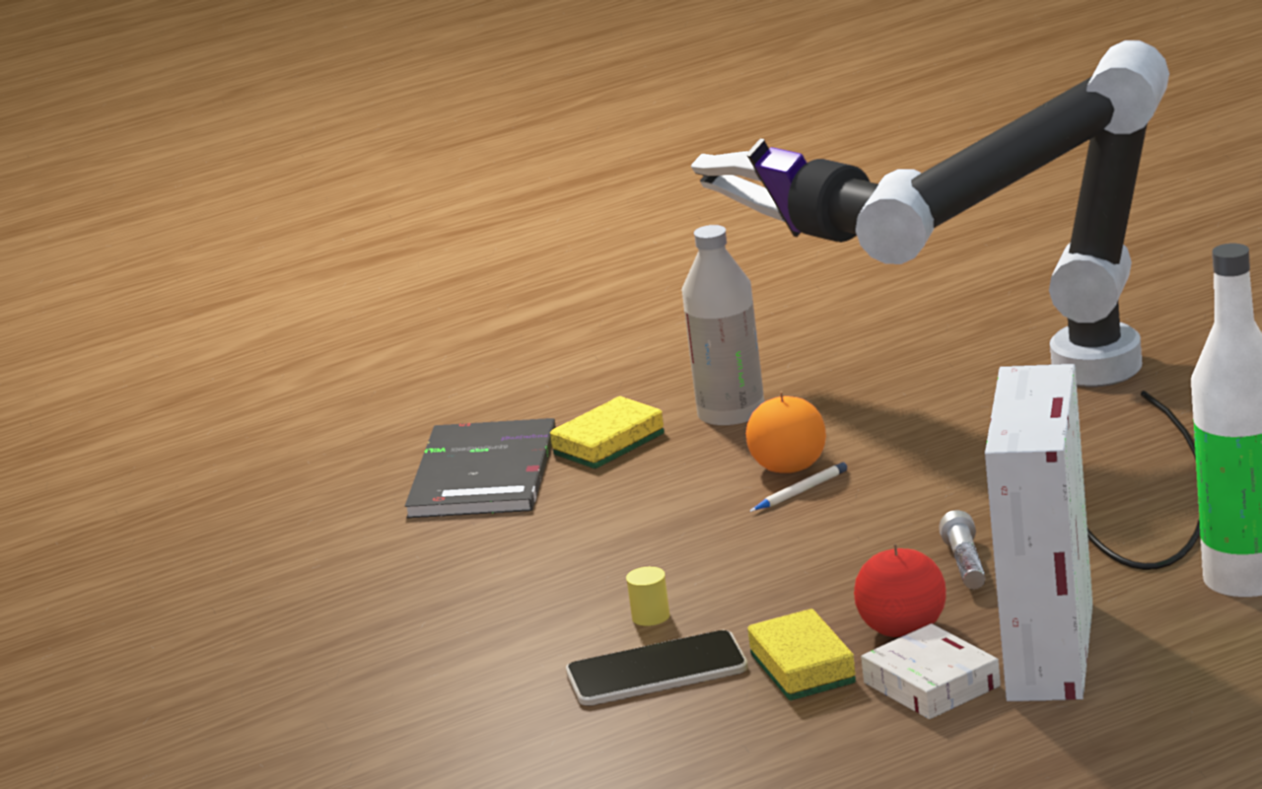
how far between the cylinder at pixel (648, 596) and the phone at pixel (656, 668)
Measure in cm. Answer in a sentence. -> As the crow flies, the cylinder at pixel (648, 596) to the phone at pixel (656, 668) is 9 cm.
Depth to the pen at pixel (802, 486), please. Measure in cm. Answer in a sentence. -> From where the picture was taken, the pen at pixel (802, 486) is about 329 cm away.
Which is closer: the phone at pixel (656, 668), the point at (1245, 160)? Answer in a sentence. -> Of the phone at pixel (656, 668) and the point at (1245, 160), the one in front from the camera's view is the phone at pixel (656, 668).
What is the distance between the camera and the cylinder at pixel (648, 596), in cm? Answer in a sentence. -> The cylinder at pixel (648, 596) has a depth from the camera of 308 cm.
